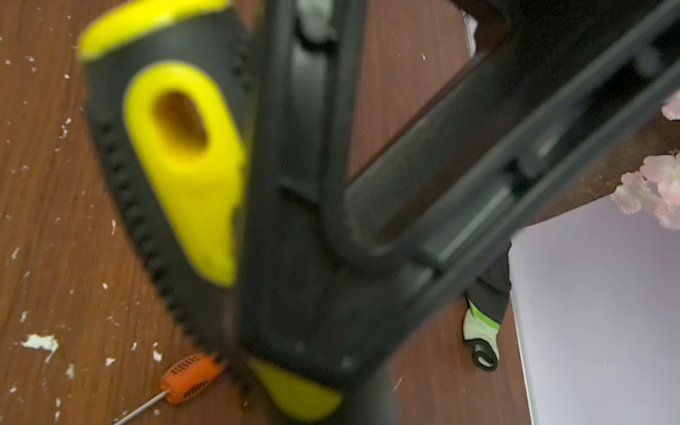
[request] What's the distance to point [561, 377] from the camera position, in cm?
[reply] 58 cm
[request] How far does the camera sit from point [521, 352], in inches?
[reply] 24 in
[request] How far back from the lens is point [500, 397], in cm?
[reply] 57 cm
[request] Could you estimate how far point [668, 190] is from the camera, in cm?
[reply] 33 cm
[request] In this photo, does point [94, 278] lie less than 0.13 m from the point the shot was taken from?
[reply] no
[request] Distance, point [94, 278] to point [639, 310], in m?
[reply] 0.54 m
